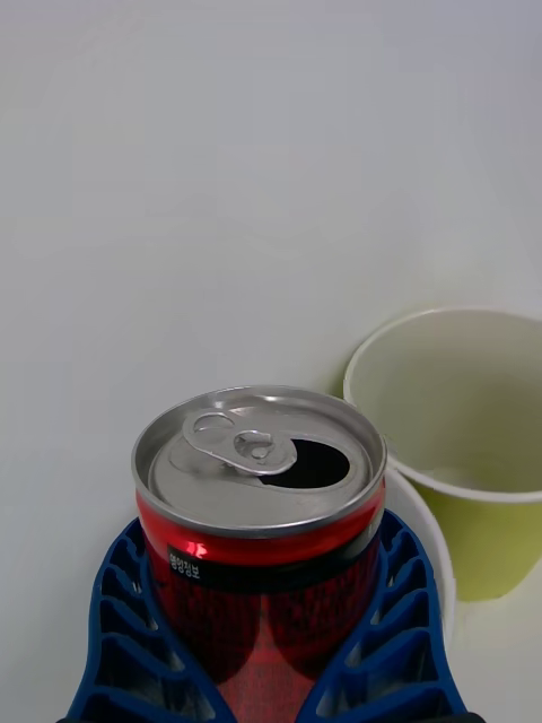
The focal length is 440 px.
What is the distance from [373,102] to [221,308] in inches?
7.16

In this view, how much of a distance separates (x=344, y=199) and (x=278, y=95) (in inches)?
3.57

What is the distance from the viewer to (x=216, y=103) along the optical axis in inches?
9.77

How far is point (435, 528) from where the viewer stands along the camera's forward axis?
272 millimetres

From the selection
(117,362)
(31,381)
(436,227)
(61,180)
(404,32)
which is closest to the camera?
(61,180)

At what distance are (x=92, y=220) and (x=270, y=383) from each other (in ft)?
0.60

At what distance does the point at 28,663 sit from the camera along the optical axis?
1.037 feet

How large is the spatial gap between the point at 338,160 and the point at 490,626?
1.433ft

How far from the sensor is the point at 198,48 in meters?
0.23

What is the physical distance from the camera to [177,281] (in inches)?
10.82

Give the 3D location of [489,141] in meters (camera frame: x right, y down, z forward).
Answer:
(0.196, -0.198, 0.392)

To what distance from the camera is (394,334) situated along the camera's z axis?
42.1 cm

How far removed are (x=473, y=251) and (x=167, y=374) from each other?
33.5cm

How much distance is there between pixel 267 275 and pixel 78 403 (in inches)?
5.94

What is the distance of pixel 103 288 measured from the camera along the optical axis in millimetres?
248

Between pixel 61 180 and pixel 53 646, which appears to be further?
pixel 53 646

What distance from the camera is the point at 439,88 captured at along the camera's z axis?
34.1 centimetres

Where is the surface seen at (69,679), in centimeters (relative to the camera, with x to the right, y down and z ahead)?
(-15.9, 25.1, 35.0)

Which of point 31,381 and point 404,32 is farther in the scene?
point 404,32

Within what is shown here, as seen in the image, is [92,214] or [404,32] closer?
[92,214]

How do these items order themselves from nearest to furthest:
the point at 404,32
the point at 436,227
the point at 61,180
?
the point at 61,180
the point at 404,32
the point at 436,227

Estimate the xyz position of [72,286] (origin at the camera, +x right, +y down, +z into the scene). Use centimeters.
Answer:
(-10.6, -4.2, 23.8)

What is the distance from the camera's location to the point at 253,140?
269 millimetres
